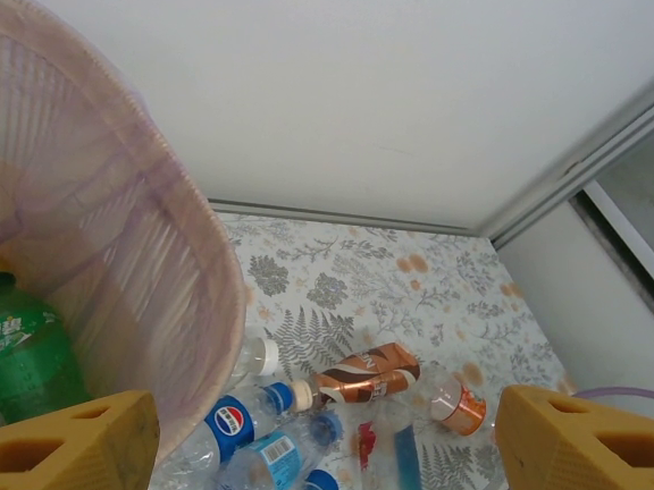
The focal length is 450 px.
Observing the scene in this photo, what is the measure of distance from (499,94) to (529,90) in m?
0.06

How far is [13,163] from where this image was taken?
0.26m

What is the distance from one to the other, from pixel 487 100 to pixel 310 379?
491 millimetres

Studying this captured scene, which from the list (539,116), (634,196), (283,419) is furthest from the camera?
(634,196)

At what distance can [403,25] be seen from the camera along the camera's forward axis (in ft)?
1.71

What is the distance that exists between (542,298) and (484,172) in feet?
1.14

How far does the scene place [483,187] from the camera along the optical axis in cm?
89.8

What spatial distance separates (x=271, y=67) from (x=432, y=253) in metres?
0.46

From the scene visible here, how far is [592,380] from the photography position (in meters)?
0.91

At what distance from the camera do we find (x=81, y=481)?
0.07m

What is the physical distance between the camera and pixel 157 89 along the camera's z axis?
0.49 m

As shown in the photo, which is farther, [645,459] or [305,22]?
[305,22]

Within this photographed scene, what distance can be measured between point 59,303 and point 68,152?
0.406 ft

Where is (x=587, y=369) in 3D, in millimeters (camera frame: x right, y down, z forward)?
(533, 255, 919)

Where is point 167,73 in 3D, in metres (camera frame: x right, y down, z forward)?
(-0.171, -0.185, 0.474)

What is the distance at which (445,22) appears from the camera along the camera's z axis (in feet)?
1.76

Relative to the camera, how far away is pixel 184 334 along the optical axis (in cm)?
20.0

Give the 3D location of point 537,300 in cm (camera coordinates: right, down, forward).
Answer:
(47.3, 12.4, 101.0)

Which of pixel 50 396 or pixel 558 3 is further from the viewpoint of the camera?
pixel 558 3

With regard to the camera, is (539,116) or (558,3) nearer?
(558,3)

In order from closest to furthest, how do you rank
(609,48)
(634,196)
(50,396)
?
(50,396)
(609,48)
(634,196)

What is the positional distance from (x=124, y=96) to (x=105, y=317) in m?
0.14

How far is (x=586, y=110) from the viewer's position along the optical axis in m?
0.79
